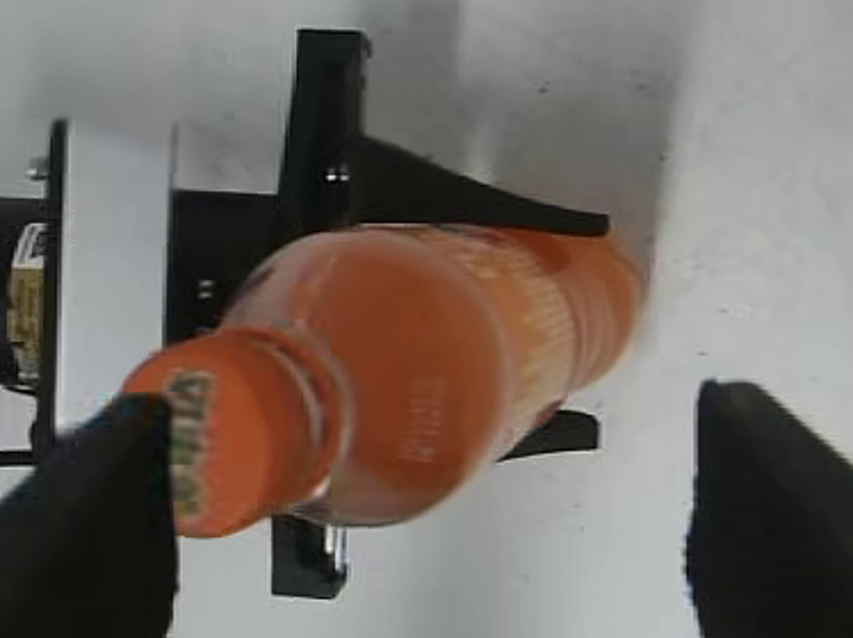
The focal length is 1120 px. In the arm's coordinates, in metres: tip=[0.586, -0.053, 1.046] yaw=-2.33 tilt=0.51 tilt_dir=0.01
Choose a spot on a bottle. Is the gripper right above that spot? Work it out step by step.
Bottle: at (441, 363)
Going straight down, the gripper lands at: (713, 261)
Error right in the picture ≈ -0.028 m
Error up in the picture ≈ -0.003 m
Picture right, in the arm's axes = (cos(yaw), sin(yaw)) = (cos(-2.33), sin(-2.33)) = (-0.688, -0.725)
Picture up, in the arm's axes = (-sin(yaw), cos(yaw)) = (0.725, -0.688)
Move = error right * picture right + error up * picture up = -0.028 * (-0.688, -0.725) + (-0.003) * (0.725, -0.688) = (0.017, 0.022) m
Goal = tip + move = (0.586, -0.053) + (0.017, 0.022) = (0.603, -0.031) m
Length of the move = sqrt(0.017^2 + 0.022^2) = 0.028 m
Lined up (within 0.02 m)? 0.028 >= 0.02, so no
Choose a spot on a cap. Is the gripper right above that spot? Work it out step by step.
Cap: at (210, 431)
Going straight down, the gripper lands at: (713, 261)
Error right in the picture ≈ -0.046 m
Error up in the picture ≈ -0.005 m
Picture right, in the arm's axes = (cos(yaw), sin(yaw)) = (cos(-2.33), sin(-2.33)) = (-0.688, -0.725)
Picture up, in the arm's axes = (-sin(yaw), cos(yaw)) = (0.725, -0.688)
Move = error right * picture right + error up * picture up = -0.046 * (-0.688, -0.725) + (-0.005) * (0.725, -0.688) = (0.028, 0.037) m
Goal = tip + move = (0.586, -0.053) + (0.028, 0.037) = (0.614, -0.016) m
Length of the move = sqrt(0.028^2 + 0.037^2) = 0.046 m
Lined up (within 0.02 m)? 0.046 >= 0.02, so no
